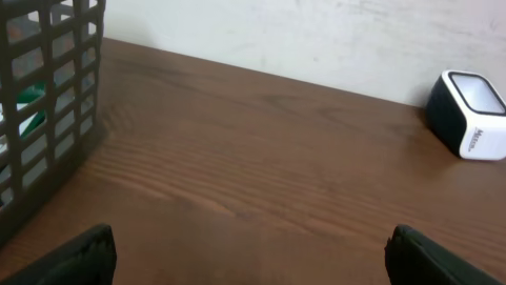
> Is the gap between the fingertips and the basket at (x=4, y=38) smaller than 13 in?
Yes
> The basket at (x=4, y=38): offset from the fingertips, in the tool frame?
5.3 in to the left, 1.2 in up, 4.6 in forward
